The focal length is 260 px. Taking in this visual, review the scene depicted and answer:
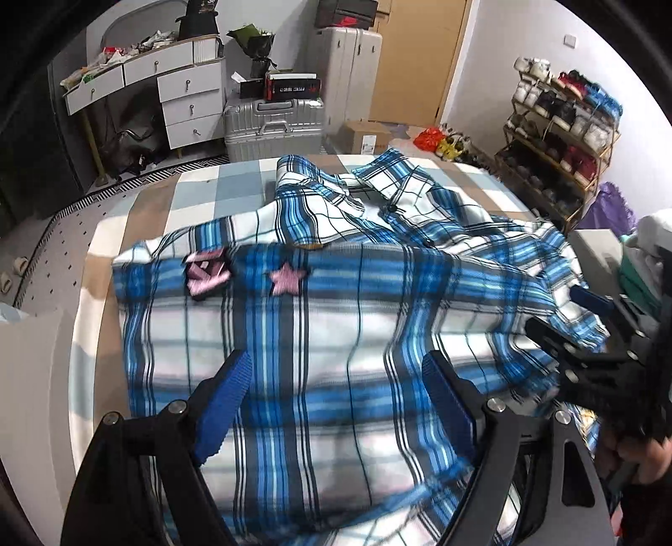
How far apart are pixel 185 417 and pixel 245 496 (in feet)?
0.331

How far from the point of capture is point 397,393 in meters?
0.157

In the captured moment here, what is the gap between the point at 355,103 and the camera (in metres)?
1.066

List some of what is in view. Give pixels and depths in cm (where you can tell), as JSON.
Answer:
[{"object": "silver suitcase", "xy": [273, 126], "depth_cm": 90.5}, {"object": "white drawer desk", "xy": [168, 93]}, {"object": "cardboard box", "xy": [366, 137], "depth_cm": 109.1}, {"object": "shoe rack", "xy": [559, 139]}, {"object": "bed", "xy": [198, 193], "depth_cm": 29.0}]

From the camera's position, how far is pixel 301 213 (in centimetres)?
25.5

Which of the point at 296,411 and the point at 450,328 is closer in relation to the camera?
the point at 296,411

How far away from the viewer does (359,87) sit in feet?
3.250

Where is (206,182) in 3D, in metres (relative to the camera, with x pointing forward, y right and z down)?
(0.309, -0.184, -0.148)

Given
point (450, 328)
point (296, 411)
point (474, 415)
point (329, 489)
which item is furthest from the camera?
point (450, 328)

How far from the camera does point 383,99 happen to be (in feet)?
4.801

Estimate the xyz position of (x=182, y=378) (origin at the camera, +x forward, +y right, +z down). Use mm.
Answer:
(143, -104, 61)

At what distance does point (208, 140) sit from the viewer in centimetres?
104.5

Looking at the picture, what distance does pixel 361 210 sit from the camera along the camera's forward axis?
12.00 inches

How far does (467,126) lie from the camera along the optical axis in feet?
4.897

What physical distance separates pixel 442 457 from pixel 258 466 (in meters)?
0.118

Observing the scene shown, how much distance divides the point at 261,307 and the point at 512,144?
1602 millimetres

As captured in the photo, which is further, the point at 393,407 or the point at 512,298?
the point at 512,298
